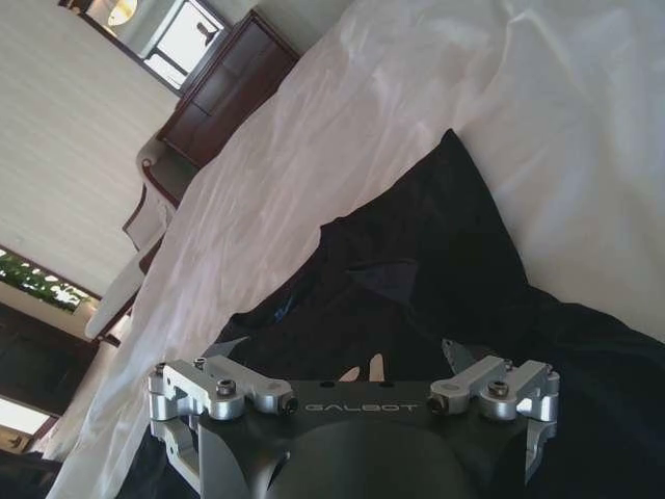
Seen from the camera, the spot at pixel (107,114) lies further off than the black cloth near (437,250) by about 9.8 ft.
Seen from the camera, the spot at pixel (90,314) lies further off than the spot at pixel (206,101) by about 6.7 ft.
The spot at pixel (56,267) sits 13.2 ft from the camera.
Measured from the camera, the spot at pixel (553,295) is 0.8 ft away.
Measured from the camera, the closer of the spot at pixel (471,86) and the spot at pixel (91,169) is the spot at pixel (471,86).
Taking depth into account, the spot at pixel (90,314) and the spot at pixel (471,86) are 18.2 ft apart.
